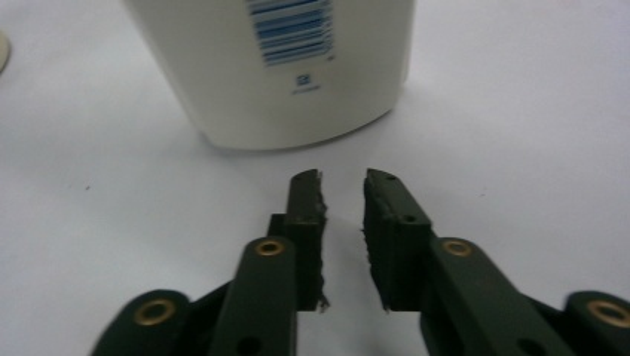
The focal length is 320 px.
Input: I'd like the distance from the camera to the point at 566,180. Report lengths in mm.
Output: ~130 millimeters
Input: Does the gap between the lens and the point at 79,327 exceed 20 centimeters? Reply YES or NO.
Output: NO
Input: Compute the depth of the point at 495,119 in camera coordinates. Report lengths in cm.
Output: ~14.6 centimeters
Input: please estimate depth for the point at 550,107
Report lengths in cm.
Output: ~14.6 centimeters
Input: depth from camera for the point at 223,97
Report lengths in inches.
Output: ~4.5 inches
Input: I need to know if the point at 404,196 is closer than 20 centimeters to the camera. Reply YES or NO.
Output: YES
